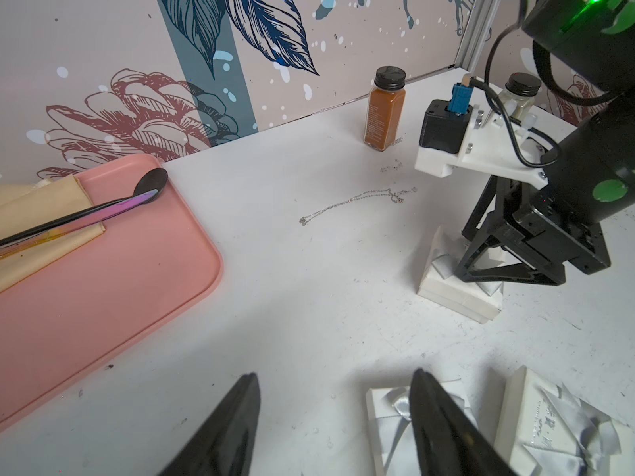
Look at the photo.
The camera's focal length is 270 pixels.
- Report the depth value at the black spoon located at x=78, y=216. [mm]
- about 344 millimeters
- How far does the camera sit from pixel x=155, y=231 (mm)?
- about 339 millimeters
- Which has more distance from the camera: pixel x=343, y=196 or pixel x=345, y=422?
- pixel x=343, y=196
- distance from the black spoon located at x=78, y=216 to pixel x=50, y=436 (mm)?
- about 222 millimeters
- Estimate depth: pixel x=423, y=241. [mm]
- about 327 millimeters
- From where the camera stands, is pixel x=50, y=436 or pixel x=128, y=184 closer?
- pixel x=50, y=436
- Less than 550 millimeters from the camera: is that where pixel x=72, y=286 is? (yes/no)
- yes
